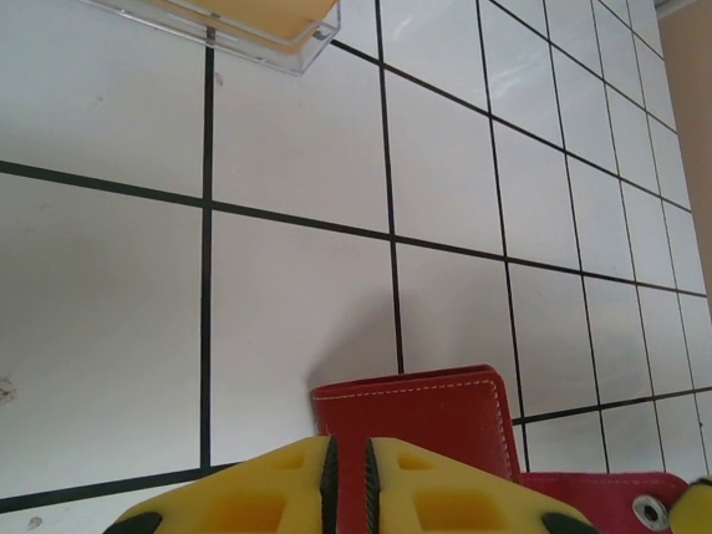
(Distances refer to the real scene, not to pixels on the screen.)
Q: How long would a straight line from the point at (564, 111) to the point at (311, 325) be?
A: about 12.6 inches
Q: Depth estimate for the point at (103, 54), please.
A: about 7.0 inches
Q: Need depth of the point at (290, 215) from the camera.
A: about 8.5 inches
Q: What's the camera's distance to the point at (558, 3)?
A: about 17.7 inches
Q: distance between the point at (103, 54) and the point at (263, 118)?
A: about 2.6 inches
